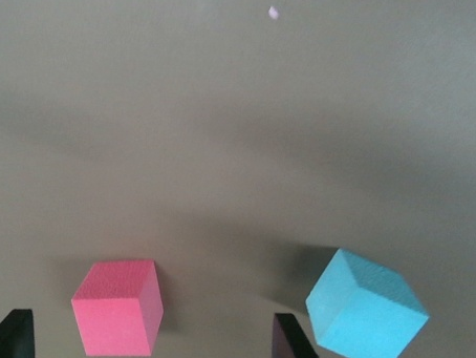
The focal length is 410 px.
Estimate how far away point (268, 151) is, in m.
0.334
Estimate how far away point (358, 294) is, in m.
0.301
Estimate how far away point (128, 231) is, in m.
0.377
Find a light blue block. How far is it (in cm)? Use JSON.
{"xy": [366, 313], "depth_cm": 30.4}
